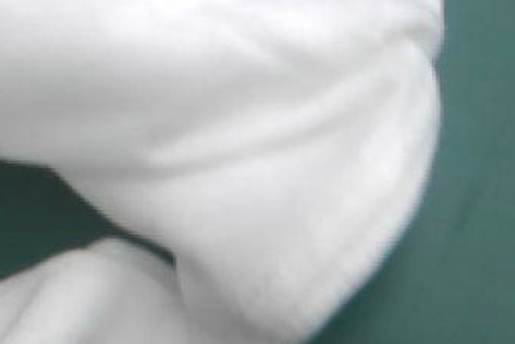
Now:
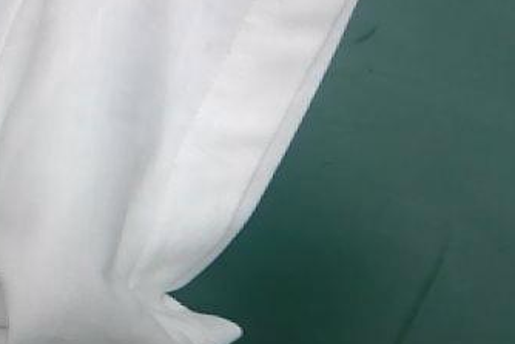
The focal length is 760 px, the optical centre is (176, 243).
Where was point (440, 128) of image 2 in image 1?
out of view
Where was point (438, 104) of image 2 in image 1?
out of view
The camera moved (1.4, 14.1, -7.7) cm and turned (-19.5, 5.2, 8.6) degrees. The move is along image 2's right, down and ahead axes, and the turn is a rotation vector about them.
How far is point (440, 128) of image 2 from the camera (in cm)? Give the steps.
Match in image 1: out of view, so can't triangulate
Estimated depth ≈ 22.1 cm
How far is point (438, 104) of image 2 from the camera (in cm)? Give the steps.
Match in image 1: out of view, so can't triangulate
Estimated depth ≈ 22.0 cm
